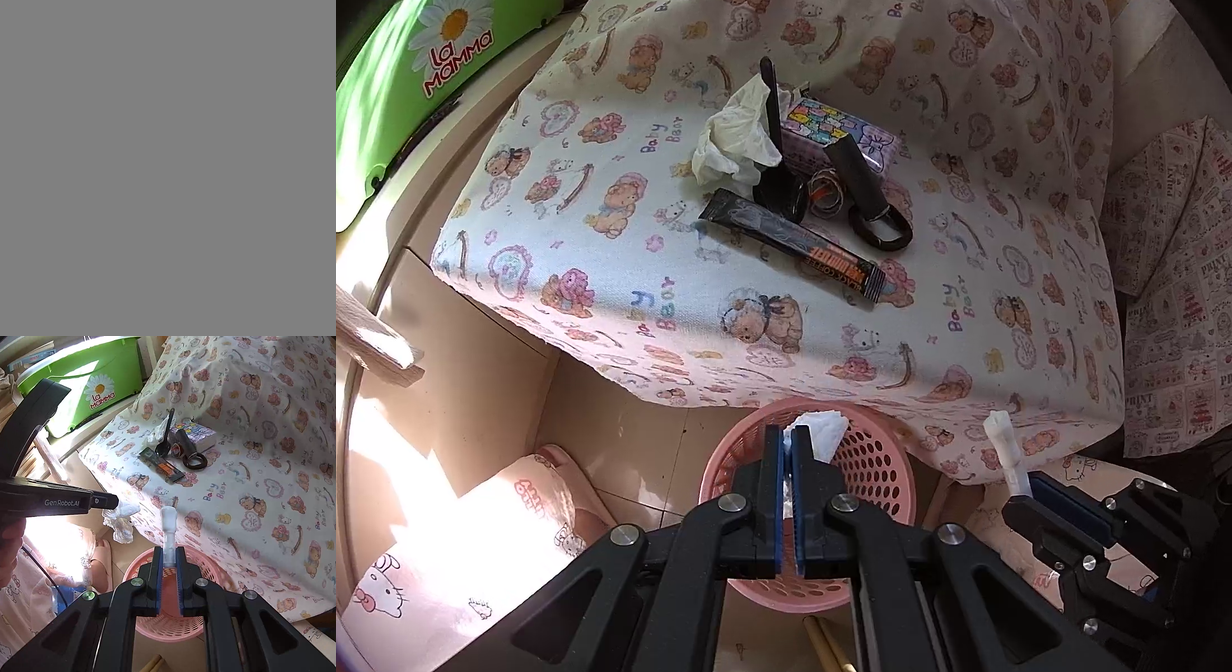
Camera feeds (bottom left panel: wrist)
(1) Work out how far the small white rolled wrapper at column 169, row 527 is from the camera's viewpoint. No need to be exact.
Solution: Roughly 128 millimeters.
(2) What distance separates the green La Mamma tub at column 86, row 385 from the camera? No need to be exact.
Solution: 341 millimeters from the camera.
(3) Report the depth value at pixel column 239, row 599. No need to be exact.
Solution: 60 millimeters, roughly.
(4) Is pixel column 266, row 455 nearer the camera than pixel column 178, row 390, or is it the reverse?
Solution: Pixel column 266, row 455, I think.
(5) Find which of pixel column 129, row 509 and pixel column 219, row 400 lies farther from the camera.
Solution: I'd go with pixel column 219, row 400.
(6) Say the depth of pixel column 143, row 450. No need to be exact.
Solution: It's 274 millimeters away.
(7) Distance of pixel column 191, row 576 from the lens? No need to be exact.
Solution: Around 82 millimeters.
